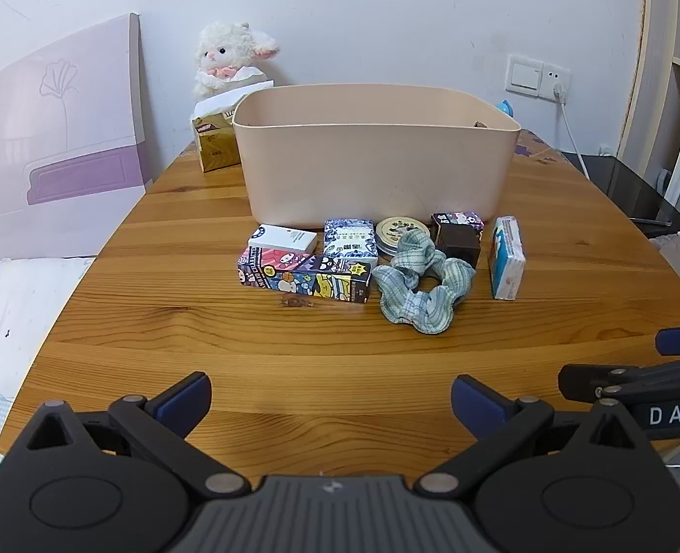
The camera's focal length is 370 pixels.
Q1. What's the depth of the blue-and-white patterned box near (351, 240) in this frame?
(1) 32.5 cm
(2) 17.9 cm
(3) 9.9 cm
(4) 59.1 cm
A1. 1

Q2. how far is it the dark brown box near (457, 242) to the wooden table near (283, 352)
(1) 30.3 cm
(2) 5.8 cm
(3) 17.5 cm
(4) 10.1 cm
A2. 3

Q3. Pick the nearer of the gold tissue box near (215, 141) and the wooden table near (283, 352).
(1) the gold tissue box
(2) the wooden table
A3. 2

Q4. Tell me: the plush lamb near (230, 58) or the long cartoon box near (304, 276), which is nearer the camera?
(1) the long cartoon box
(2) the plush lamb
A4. 1

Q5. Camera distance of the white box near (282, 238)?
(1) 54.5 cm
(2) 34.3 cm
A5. 2

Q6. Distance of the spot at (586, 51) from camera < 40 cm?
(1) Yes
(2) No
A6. 2

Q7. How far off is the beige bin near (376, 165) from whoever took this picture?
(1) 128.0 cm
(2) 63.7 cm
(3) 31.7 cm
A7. 3

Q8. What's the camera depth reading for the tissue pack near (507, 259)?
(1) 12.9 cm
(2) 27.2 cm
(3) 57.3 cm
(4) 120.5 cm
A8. 2

